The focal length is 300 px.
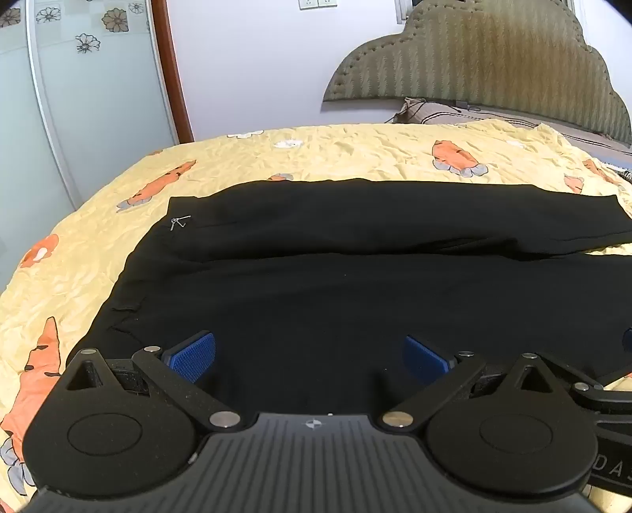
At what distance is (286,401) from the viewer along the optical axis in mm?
175

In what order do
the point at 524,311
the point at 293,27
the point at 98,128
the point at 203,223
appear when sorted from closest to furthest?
1. the point at 524,311
2. the point at 203,223
3. the point at 98,128
4. the point at 293,27

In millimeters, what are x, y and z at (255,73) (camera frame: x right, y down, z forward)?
(-276, -924, 1188)

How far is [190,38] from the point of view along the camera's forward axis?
1055 mm

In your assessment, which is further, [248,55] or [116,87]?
[248,55]

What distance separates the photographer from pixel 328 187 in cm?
37.2

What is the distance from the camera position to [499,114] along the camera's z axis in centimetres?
102.2

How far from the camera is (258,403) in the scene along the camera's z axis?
17.4 centimetres

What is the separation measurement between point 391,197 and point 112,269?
35.5 cm

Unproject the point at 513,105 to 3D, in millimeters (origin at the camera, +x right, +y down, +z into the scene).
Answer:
(1033, -821, 1090)

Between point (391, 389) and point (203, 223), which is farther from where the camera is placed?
point (203, 223)

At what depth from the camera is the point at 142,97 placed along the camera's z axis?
1.01 m

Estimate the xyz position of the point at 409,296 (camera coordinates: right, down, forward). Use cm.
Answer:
(7.9, 2.5, 23.1)

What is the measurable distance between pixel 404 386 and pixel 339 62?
4.584ft

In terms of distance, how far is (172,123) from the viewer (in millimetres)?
1278

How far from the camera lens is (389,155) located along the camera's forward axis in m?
0.50

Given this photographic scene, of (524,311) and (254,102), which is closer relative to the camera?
(524,311)

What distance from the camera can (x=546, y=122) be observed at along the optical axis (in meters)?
1.05

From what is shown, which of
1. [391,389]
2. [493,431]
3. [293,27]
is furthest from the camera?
[293,27]

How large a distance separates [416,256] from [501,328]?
0.11 meters

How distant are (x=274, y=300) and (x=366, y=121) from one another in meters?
1.32

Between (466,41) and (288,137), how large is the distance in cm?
110.1

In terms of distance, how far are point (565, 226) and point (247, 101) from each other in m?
1.42
